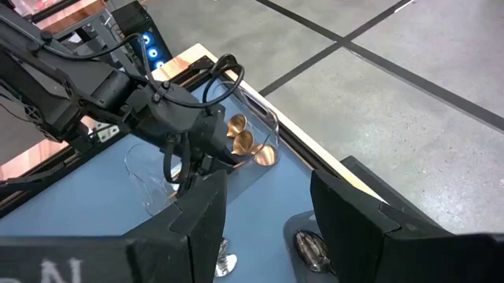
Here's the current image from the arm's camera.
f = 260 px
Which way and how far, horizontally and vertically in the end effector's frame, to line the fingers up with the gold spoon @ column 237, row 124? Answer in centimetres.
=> 3.8 cm left; 10.3 cm down
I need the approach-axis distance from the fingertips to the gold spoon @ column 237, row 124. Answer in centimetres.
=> 41.4 cm
